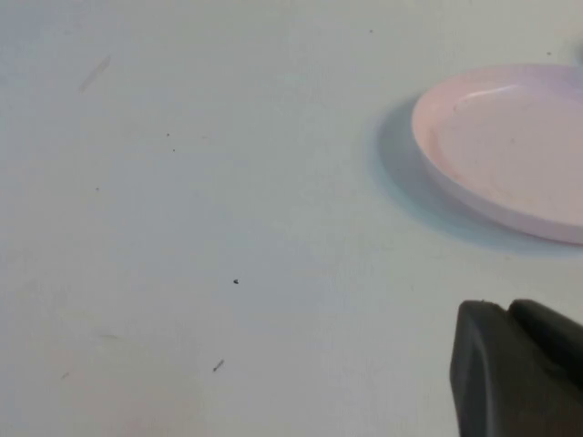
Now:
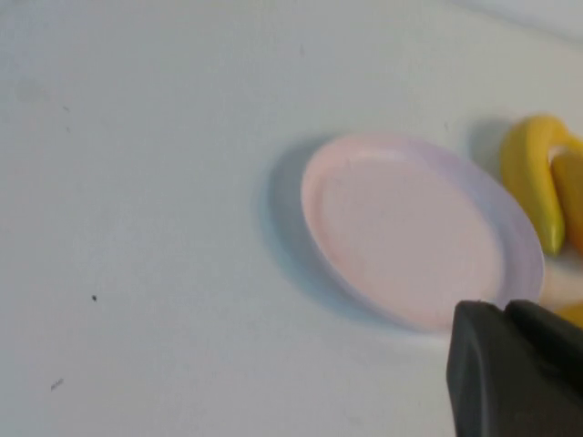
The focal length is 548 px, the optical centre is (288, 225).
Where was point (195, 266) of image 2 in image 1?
[325, 233]
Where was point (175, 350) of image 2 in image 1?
[328, 310]
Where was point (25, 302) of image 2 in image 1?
[169, 299]
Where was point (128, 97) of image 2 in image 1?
[222, 116]
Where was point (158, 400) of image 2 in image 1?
[325, 359]
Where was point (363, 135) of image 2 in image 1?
[464, 76]
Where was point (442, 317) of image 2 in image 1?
out of view
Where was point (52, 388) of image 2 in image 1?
[213, 368]
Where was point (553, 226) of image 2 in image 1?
out of view
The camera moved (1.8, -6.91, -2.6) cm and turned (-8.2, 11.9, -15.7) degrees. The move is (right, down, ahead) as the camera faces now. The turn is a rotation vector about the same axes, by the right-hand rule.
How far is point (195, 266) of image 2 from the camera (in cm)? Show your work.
Same point in image 1: (325, 233)
Lens distortion: small
With the camera's turn undone = (325, 233) rotated by (8.2, -11.9, 15.7) degrees = (219, 149)
Disparity in y = 149 - 266 = -117 px
Pixels from centre = 149 - 225 = -76 px
Depth = (focal length × move down - pixels from centre × move ahead) / disparity = (548 × (-6.91) - (-76) × (-2.6)) / (-117) = (-3786.68 - 197.6) / (-117) = -3984.28 / (-117) = 34.1 cm
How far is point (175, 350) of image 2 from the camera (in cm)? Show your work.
Same point in image 1: (328, 310)
Lens distortion: small
With the camera's turn undone = (328, 310) rotated by (8.2, -11.9, 15.7) degrees = (201, 224)
Disparity in y = 224 - 350 = -126 px
Pixels from centre = 224 - 225 = -1 px
Depth = (focal length × move down - pixels from centre × move ahead) / disparity = (548 × (-6.91) - (-1) × (-2.6)) / (-126) = (-3786.68 - 2.6) / (-126) = -3789.28 / (-126) = 30.1 cm
